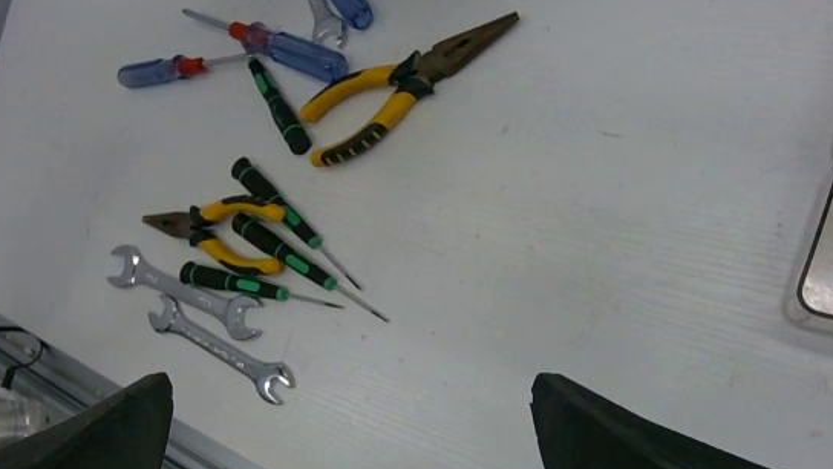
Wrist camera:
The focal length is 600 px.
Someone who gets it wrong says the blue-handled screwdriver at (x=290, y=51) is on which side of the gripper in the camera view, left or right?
Right.
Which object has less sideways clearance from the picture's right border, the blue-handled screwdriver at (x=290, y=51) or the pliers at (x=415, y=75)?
The pliers.
